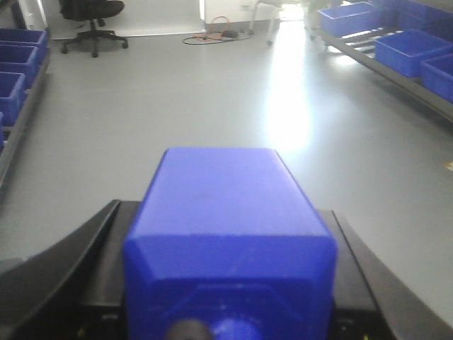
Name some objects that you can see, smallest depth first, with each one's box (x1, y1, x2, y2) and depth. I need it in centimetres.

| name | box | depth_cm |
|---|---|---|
| blue plastic bin | [421, 54, 453, 102] | 194.5 |
| blue plastic bin | [0, 45, 38, 88] | 229.6 |
| blue plastic bin | [375, 30, 453, 77] | 246.2 |
| blue plastic bin | [0, 28, 47, 65] | 260.8 |
| metal shelf rack | [319, 29, 453, 122] | 274.5 |
| blue plastic bin | [319, 1, 382, 37] | 290.6 |
| orange cable | [193, 16, 231, 41] | 377.4 |

